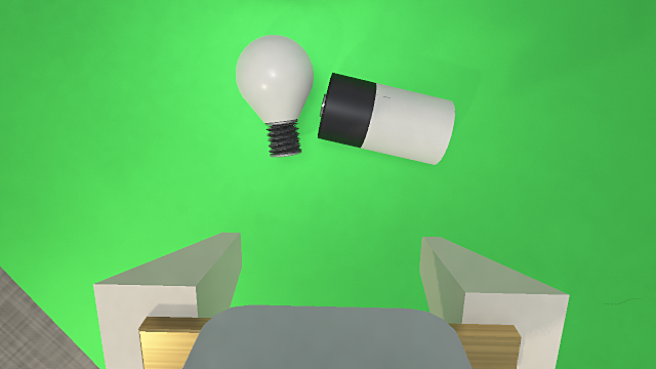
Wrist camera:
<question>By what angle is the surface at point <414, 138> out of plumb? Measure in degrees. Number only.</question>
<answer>71</answer>
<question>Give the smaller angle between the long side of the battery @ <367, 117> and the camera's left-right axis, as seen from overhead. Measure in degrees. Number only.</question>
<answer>13</answer>
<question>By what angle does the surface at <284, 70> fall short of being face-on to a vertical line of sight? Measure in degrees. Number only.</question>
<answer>19</answer>
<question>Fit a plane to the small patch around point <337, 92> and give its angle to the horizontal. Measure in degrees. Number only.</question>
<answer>27</answer>
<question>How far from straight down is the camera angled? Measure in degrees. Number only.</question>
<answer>11</answer>
